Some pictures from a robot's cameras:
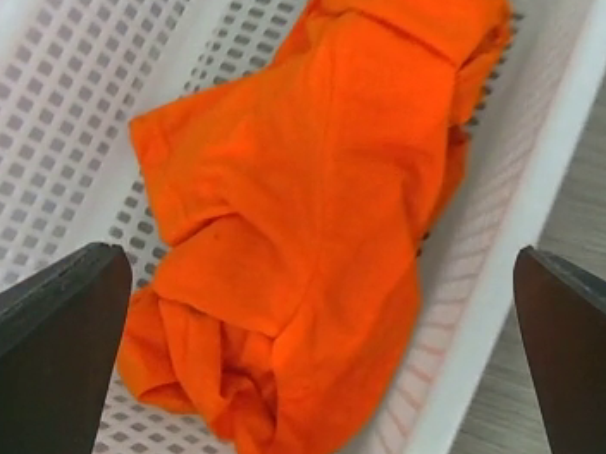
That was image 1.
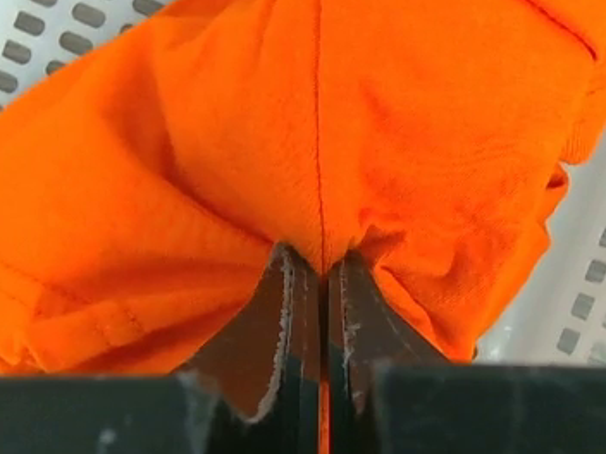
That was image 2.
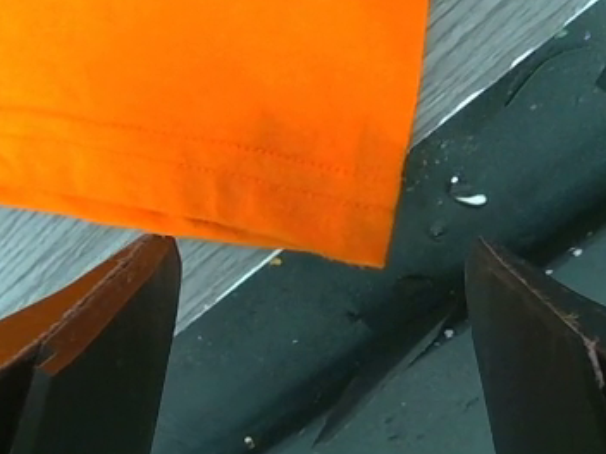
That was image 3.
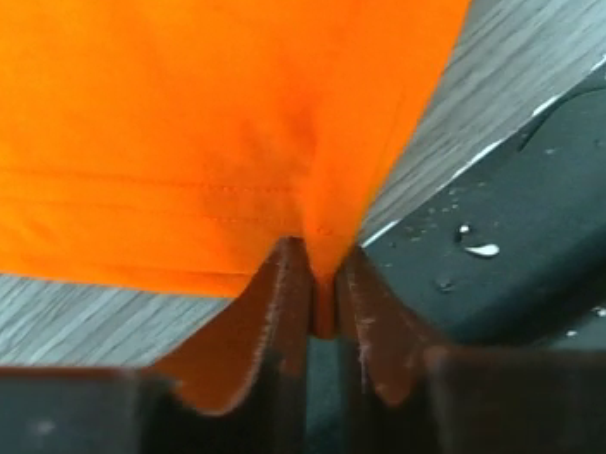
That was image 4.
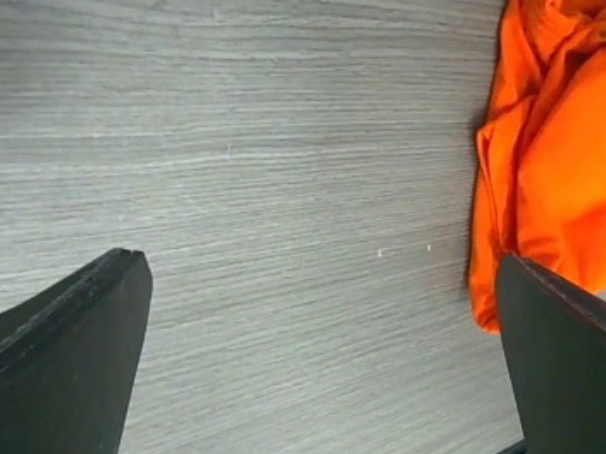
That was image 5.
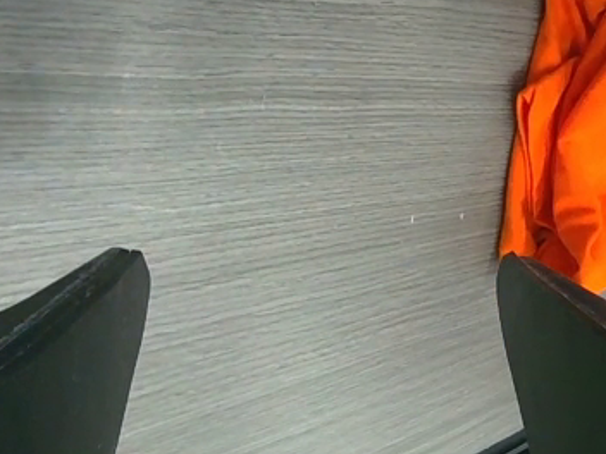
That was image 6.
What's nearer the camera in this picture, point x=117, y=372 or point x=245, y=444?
point x=117, y=372

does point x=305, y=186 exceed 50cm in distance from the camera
no

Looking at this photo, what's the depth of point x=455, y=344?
36cm

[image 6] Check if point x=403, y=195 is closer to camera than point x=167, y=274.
no

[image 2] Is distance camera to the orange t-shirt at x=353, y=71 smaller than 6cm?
no

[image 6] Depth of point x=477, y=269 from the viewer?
34cm

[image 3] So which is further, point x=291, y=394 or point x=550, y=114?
point x=291, y=394

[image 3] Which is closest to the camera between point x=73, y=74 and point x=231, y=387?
point x=73, y=74

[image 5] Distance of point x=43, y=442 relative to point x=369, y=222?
21cm

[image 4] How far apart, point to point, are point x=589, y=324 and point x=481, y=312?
3cm

